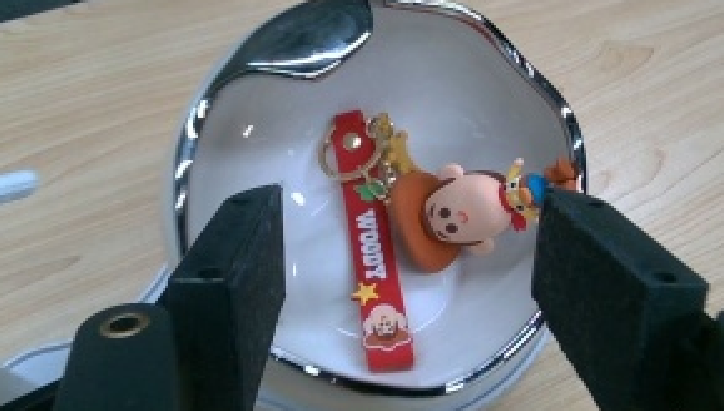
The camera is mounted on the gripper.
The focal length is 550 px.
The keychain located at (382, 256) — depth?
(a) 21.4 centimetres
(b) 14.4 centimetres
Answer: (a) 21.4 centimetres
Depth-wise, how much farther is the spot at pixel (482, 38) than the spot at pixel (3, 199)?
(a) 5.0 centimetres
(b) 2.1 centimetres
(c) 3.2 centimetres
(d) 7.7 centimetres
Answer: (a) 5.0 centimetres
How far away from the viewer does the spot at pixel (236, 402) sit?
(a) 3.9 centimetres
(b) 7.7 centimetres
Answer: (b) 7.7 centimetres
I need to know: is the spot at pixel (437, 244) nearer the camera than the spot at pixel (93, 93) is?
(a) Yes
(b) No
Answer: (a) Yes
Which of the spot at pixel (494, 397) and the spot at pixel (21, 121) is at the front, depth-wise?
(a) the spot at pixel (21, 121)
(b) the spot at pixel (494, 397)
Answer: (b) the spot at pixel (494, 397)
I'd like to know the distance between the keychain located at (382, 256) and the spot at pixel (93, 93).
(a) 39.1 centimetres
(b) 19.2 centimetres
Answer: (b) 19.2 centimetres
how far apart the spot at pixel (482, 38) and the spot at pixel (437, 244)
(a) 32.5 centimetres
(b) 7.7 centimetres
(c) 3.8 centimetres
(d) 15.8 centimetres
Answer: (b) 7.7 centimetres
